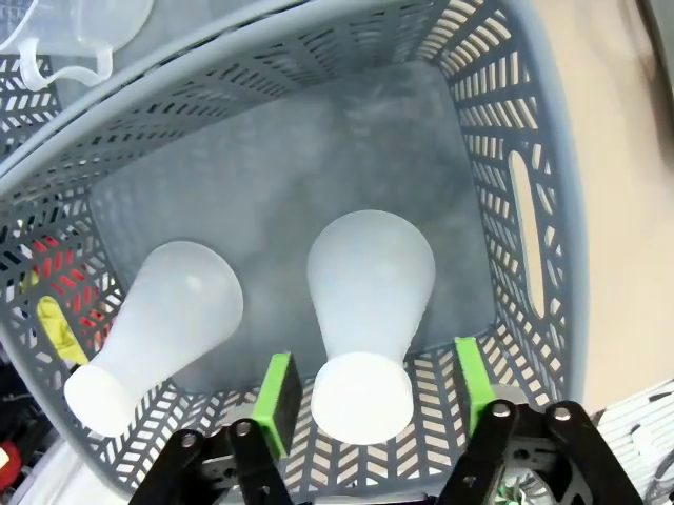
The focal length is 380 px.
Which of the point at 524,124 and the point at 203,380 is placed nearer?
the point at 524,124

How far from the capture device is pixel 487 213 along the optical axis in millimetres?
226

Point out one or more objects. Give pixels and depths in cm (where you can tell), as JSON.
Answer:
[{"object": "grey basket", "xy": [527, 210]}, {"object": "translucent white conical flask", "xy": [369, 300], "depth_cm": 17.5}]

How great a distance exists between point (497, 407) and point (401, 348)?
0.195 feet

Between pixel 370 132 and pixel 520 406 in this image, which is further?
pixel 370 132

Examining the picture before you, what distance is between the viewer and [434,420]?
0.214m

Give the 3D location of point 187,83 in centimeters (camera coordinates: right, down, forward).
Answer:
(-5.6, -6.5, 12.4)

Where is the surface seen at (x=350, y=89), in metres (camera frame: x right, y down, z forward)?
(0.006, -0.104, 0.220)

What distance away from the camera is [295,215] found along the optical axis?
250mm

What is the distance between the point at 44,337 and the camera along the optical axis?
0.648 ft

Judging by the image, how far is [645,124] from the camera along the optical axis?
0.208 meters

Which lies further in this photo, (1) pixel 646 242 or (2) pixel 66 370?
(1) pixel 646 242

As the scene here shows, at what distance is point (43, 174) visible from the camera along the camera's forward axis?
5.73 inches

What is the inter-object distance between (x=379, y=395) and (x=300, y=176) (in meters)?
0.156

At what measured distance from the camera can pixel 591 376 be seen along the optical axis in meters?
0.286

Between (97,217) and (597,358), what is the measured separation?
0.443 m

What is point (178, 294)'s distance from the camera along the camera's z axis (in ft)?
0.723
